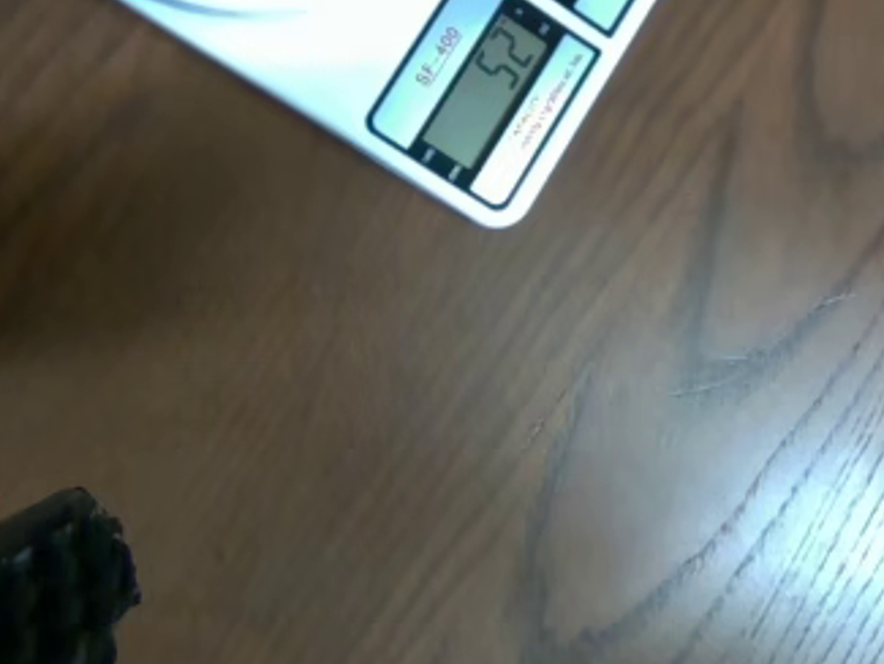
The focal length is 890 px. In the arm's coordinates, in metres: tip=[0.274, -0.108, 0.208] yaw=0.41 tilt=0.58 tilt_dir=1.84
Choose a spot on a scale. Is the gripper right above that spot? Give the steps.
Scale: pixel (431, 20)
Spot straight below the gripper: (472, 413)
Offset right in the image ≈ -0.017 m
Offset up in the image ≈ 0.133 m
Image right, in the arm's axes = (cos(yaw), sin(yaw)) = (cos(0.41), sin(0.41)) = (0.917, 0.399)
Image up, in the arm's axes = (-sin(yaw), cos(yaw)) = (-0.399, 0.917)
Move = offset right × image right + offset up × image up = -0.017 × (0.917, 0.399) + 0.133 × (-0.399, 0.917) = (-0.069, 0.115) m
Target = tip + move = (0.274, -0.108) + (-0.069, 0.115) = (0.205, 0.007) m
Length of the move = √((-0.069)² + 0.115²) = 0.134 m
Lined up (within 0.02 m)? 0.134 ≥ 0.02, so no
